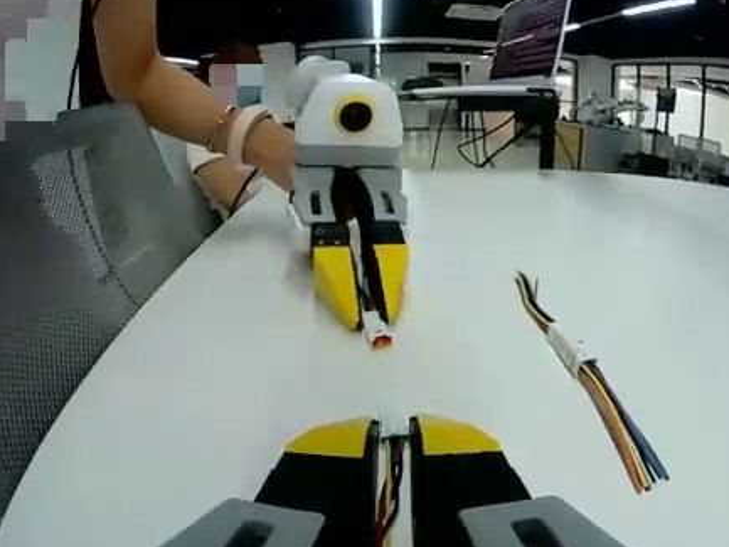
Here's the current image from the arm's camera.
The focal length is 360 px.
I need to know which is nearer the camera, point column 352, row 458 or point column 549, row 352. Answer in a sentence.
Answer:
That's point column 352, row 458.
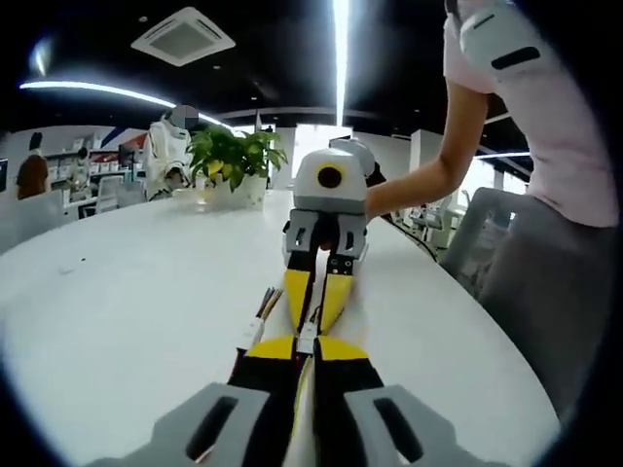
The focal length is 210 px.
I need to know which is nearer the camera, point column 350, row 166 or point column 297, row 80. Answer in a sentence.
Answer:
That's point column 350, row 166.
